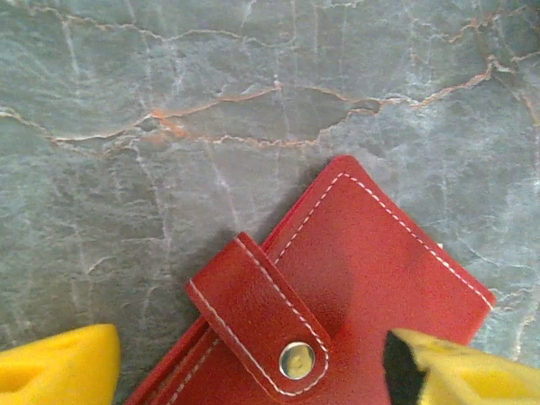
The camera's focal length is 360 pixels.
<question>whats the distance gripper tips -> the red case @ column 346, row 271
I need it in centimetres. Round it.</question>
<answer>4 cm</answer>
